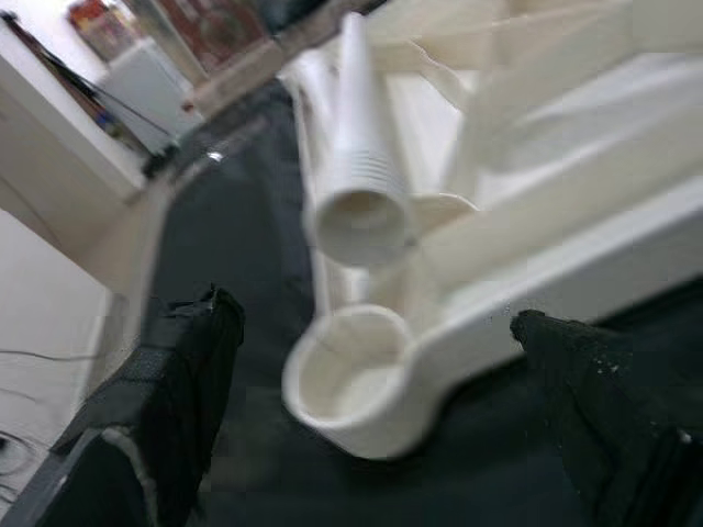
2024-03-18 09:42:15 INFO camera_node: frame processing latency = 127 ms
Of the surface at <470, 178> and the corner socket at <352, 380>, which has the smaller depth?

It's the corner socket at <352, 380>.

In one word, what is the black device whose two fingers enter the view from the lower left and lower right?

Gripper

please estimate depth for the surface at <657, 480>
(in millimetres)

Somewhere near 61 mm.

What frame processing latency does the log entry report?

The reported frame processing latency is 127 ms.

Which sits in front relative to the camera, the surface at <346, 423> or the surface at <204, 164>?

The surface at <346, 423> is nearer.

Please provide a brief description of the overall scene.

The photograph shows an off-white container with several compartments resting on a dark surface, with a stack of white, cup-like objects lying on it. Two black gripper fingers extend into view from the lower left and lower right. The image is somewhat blurred, and pale walls and assorted items are visible in the background.

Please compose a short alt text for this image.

A robotic gripper is positioned before an off-white compartmented container on a dark surface.

